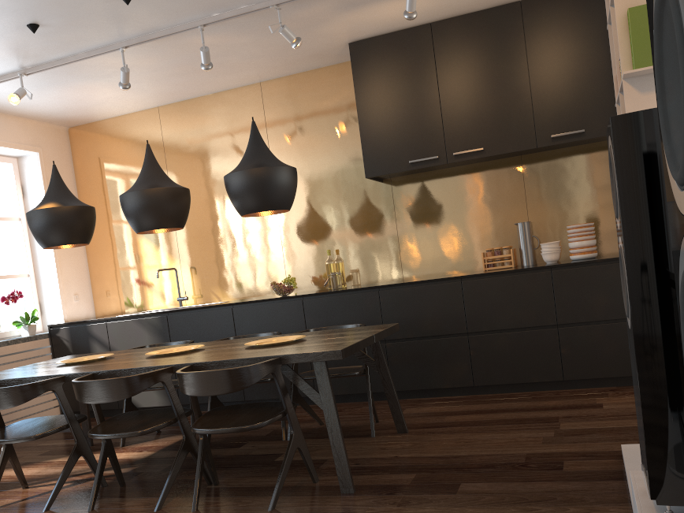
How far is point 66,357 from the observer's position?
16.0 ft

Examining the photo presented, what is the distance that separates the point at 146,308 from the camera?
6782mm

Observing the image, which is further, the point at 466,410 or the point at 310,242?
the point at 310,242

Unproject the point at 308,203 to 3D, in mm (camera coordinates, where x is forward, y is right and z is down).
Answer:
(6203, -296, -463)

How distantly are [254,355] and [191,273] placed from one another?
3315mm

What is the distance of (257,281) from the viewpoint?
6387 millimetres

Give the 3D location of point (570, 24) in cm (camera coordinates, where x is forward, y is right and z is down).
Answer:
(503, 160, -162)

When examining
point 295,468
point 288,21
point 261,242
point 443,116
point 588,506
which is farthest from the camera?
point 261,242

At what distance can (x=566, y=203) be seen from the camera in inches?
217

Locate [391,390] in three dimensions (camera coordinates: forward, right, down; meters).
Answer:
(4.20, 0.30, 0.82)

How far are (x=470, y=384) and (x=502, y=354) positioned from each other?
33 cm

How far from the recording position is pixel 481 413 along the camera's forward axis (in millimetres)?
4492

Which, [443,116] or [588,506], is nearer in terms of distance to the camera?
[588,506]

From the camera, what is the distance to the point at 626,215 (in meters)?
1.71

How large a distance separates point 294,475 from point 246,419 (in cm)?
54

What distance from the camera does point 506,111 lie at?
5175mm

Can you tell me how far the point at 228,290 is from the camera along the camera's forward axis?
6484 millimetres

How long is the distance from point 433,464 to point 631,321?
201cm

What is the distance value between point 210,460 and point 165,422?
32 centimetres

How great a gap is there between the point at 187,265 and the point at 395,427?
3149mm

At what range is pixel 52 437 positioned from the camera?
18.1 ft

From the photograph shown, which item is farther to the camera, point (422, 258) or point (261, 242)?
point (261, 242)

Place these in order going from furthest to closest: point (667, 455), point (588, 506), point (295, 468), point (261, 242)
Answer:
point (261, 242), point (295, 468), point (588, 506), point (667, 455)
